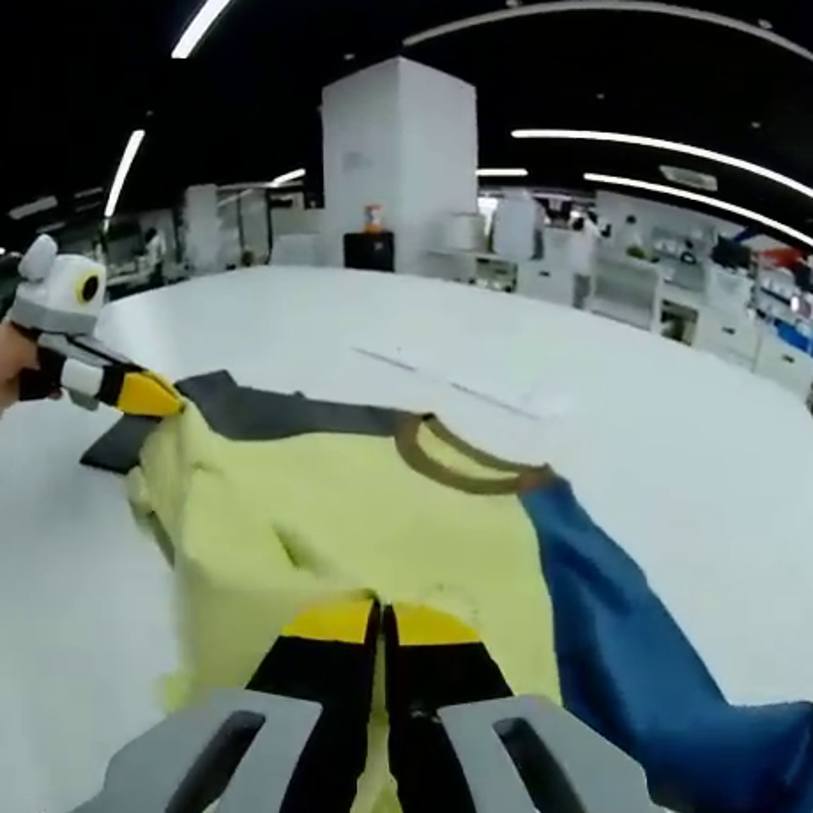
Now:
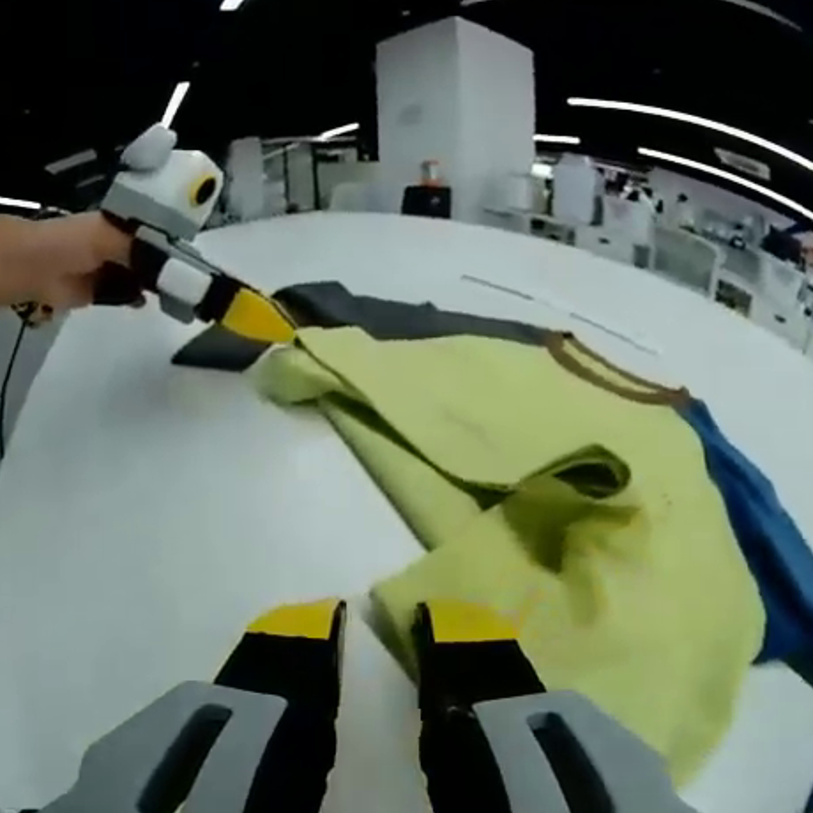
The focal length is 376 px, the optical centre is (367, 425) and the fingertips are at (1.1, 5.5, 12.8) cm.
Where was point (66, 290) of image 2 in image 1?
out of view
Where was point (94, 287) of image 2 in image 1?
[18, 386]
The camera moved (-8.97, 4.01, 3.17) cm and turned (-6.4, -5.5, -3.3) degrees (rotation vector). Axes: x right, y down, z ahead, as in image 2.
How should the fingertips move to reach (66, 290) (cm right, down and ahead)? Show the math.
Match in image 1: out of view, so can't triangulate
Estimated depth ≈ 17.5 cm
Right of the camera ≈ -19.7 cm
Down from the camera ≈ -8.8 cm
From the fingertips = (right, down, depth) - fingertips = (-19.7, -8.8, 17.5) - (1.1, 5.5, 12.8) = (-20.8, -14.3, 4.7) cm
Between the fingers? no
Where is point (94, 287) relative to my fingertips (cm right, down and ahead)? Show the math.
Match in image 1: (18, 386)
Lens distortion: too large to triangulate
Estimated depth ≈ 19.6 cm
Right of the camera ≈ -18.8 cm
Down from the camera ≈ -9.5 cm
From the fingertips = (right, down, depth) - fingertips = (-18.8, -9.5, 19.6) - (1.1, 5.5, 12.8) = (-19.9, -15.0, 6.8) cm
Between the fingers? no
